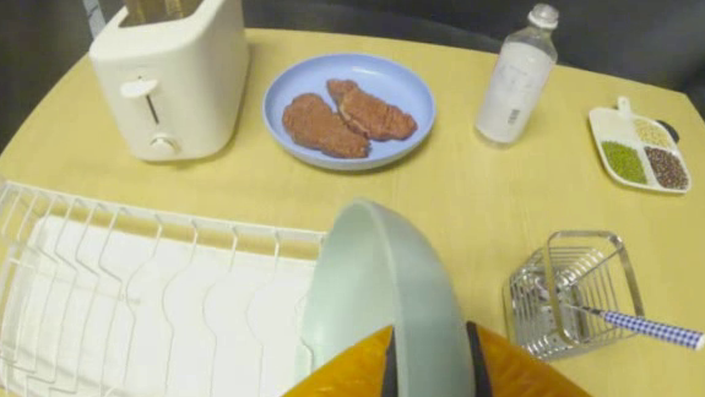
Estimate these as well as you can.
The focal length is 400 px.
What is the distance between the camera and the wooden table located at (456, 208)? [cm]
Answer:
About 39.8 centimeters from the camera.
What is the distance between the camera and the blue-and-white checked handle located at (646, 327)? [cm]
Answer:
About 19.7 centimeters from the camera.
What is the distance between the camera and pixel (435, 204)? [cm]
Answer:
About 40.1 centimeters from the camera.
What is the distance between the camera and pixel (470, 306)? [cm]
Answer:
About 33.3 centimeters from the camera.
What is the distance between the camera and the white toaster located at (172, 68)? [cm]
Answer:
About 32.0 centimeters from the camera.
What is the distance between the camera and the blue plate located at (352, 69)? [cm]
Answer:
About 51.4 centimeters from the camera.
